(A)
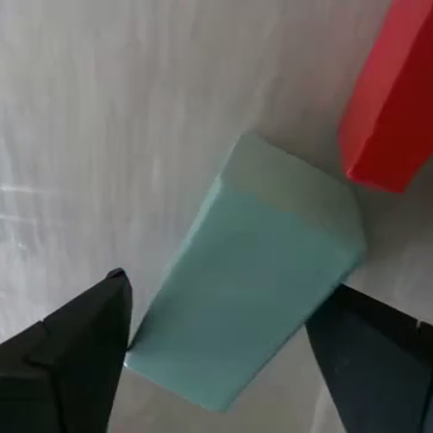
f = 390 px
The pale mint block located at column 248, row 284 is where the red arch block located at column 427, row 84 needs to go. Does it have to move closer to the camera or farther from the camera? farther
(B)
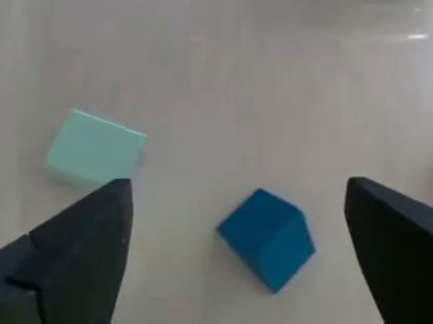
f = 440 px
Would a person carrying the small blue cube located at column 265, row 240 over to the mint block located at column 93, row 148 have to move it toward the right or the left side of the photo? left
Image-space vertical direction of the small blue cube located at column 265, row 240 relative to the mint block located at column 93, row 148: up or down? down
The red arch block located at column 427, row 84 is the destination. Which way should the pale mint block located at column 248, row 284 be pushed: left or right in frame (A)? right
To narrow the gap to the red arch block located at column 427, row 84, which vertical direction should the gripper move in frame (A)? up
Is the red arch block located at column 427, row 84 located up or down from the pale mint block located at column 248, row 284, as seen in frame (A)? up
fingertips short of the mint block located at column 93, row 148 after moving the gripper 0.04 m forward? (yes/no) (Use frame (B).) yes
